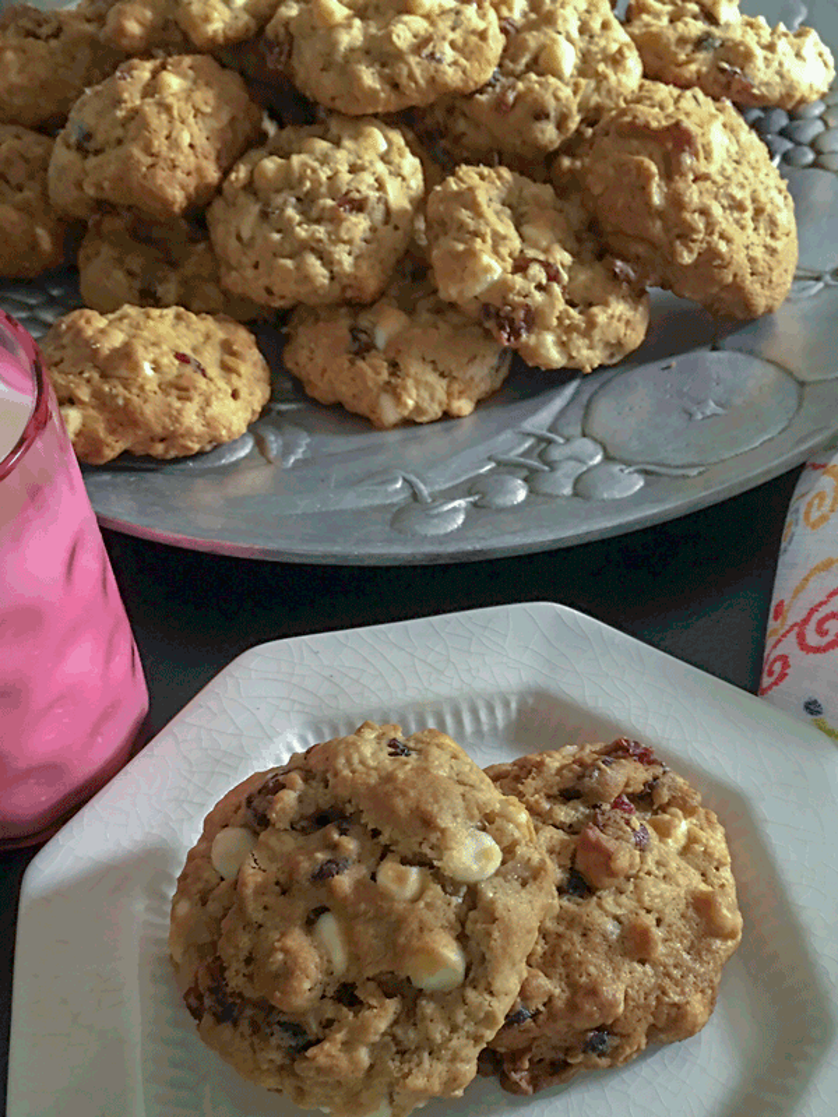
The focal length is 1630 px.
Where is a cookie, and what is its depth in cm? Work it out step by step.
Position in the image: (616, 912)
Edge pixels: (591, 1068), (638, 744)
Apparent span = sqrt((638 - 591)^2 + (1068 - 744)^2) = 327 px
Real span: about 6.3 cm
Depth = focal length * real span / apparent span = 1630 * 6.3 / 327 = 31.4 cm
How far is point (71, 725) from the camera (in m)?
0.35
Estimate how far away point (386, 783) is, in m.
0.30
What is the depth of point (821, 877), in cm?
32.5
